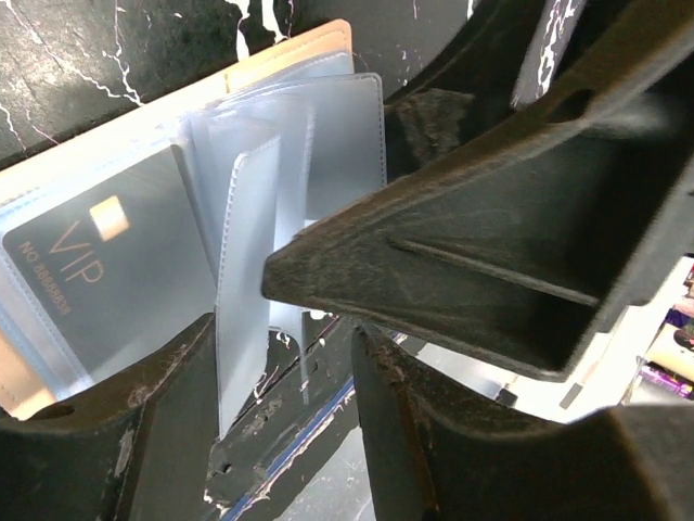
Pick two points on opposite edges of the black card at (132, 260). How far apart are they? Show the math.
Physical size ≈ 5.1 cm
Edges: (44, 308), (197, 227)
Apparent size = √((197 - 44)² + (308 - 227)²) = 173 px
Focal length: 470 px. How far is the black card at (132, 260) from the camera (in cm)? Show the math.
Distance = focal length · physical size / apparent size = 470 · 5.1 / 173 = 13.9 cm
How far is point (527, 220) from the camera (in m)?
0.111
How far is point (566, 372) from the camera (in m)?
0.115
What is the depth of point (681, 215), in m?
0.103
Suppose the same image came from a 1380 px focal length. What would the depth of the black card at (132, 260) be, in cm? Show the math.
Distance = focal length · physical size / apparent size = 1380 · 5.1 / 173 = 40.7 cm
